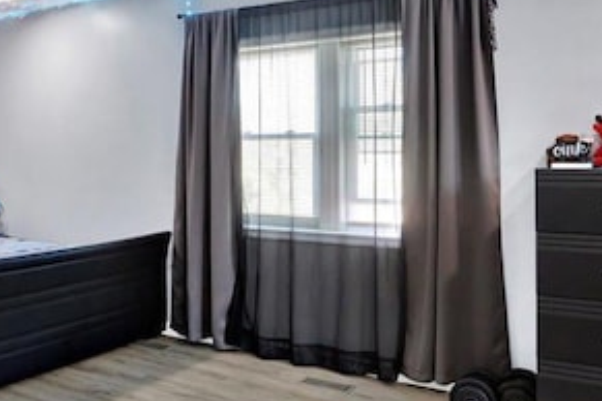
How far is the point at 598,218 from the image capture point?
2808mm

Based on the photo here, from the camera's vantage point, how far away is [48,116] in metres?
4.85

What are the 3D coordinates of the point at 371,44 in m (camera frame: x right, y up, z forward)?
(0.37, 0.87, 3.68)

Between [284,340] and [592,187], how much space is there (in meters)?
1.97

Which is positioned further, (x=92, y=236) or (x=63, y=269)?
(x=92, y=236)

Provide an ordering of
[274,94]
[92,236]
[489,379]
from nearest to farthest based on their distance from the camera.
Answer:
[489,379] < [274,94] < [92,236]

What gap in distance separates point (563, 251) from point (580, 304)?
223mm

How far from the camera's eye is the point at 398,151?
12.0ft

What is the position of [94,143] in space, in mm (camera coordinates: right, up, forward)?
(-1555, 426, 4668)

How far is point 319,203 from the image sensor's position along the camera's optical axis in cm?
389

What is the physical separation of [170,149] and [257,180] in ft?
2.38

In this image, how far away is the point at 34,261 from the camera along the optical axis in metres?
3.33

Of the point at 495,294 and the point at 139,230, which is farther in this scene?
the point at 139,230

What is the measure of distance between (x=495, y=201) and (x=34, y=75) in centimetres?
357

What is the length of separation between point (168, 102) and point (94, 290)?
1378 millimetres

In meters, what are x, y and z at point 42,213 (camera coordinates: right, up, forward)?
(-2.08, -0.11, 4.95)

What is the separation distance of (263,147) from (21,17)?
2.54m

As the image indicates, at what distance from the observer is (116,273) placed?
3.93 m

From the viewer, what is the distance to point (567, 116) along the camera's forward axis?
10.8ft

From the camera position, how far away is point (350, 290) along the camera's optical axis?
150 inches

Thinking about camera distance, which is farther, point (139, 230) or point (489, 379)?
point (139, 230)

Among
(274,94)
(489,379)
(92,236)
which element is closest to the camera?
(489,379)

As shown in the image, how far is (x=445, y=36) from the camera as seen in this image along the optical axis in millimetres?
3446
